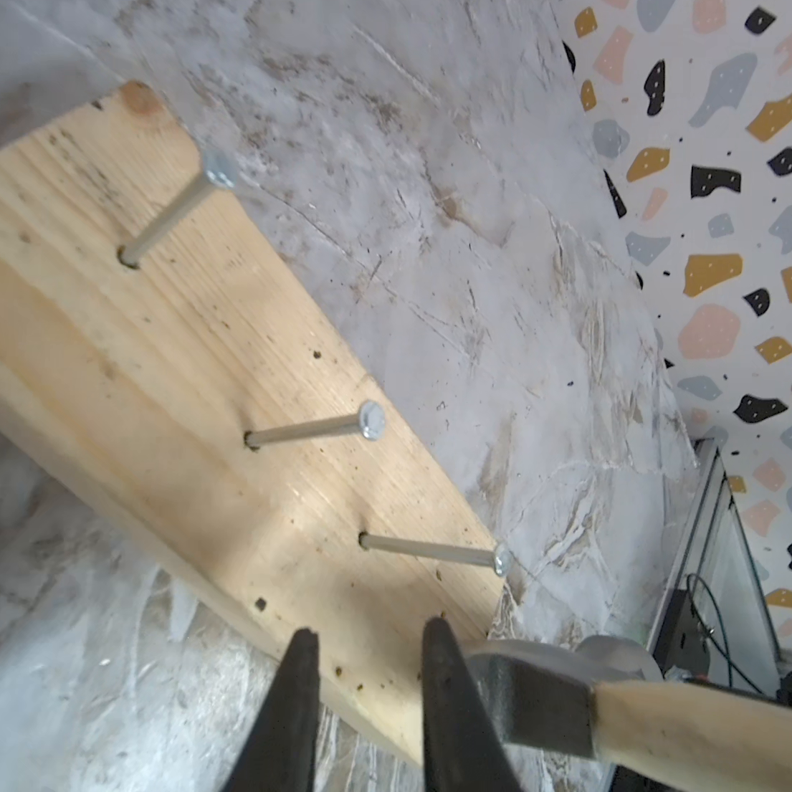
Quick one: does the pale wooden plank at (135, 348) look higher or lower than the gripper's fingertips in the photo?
The pale wooden plank at (135, 348) is higher in the photo.
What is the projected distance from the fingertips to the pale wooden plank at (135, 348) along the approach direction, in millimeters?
Close to 41 millimeters.
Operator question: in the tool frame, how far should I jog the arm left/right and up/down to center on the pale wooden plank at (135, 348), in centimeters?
The alignment correction needed for the pale wooden plank at (135, 348) in the tool frame is 5.1 centimeters to the left and 4.3 centimeters up.
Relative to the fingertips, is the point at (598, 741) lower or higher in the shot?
The point at (598, 741) is lower in the shot.
